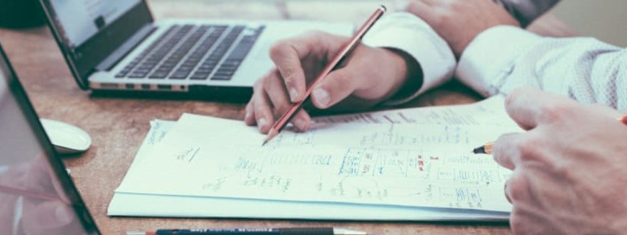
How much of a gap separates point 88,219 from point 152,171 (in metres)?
0.15

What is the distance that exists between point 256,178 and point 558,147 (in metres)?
0.25

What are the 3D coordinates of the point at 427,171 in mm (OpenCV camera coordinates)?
(103, 49, 582)

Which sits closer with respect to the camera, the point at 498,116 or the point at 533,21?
the point at 498,116

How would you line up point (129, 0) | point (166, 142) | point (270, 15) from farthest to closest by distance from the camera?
point (270, 15)
point (129, 0)
point (166, 142)

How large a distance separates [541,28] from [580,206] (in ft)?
2.58

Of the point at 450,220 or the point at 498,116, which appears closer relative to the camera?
the point at 450,220

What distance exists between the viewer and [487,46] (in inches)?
33.9

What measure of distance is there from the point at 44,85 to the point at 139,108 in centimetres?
18

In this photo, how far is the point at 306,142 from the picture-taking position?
65cm

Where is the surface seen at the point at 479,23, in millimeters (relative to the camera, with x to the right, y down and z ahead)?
(241, -136, 939)

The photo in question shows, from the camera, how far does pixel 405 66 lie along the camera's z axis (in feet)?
2.67

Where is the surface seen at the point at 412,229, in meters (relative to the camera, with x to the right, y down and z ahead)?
(0.08, 0.09, 0.51)

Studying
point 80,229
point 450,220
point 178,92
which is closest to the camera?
point 80,229

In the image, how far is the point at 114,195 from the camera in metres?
0.55

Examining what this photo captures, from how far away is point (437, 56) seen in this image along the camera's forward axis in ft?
2.79

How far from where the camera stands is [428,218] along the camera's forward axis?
518 mm

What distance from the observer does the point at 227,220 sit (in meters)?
0.52

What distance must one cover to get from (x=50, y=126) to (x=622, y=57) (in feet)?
2.07

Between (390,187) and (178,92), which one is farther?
(178,92)

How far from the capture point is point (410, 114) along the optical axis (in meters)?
0.74

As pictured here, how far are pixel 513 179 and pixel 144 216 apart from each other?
30cm

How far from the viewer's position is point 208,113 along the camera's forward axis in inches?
30.0
